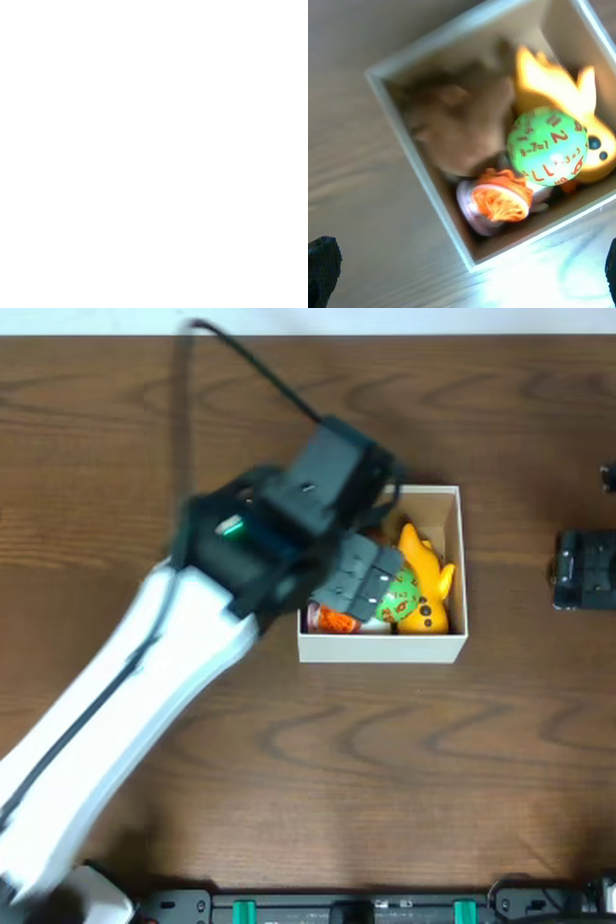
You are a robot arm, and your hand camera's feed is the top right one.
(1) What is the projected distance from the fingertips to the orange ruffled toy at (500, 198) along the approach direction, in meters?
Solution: 0.118 m.
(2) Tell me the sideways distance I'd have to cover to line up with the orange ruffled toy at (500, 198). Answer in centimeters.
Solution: 2.6 cm right.
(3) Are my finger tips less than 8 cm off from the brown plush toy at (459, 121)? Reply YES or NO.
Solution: NO.
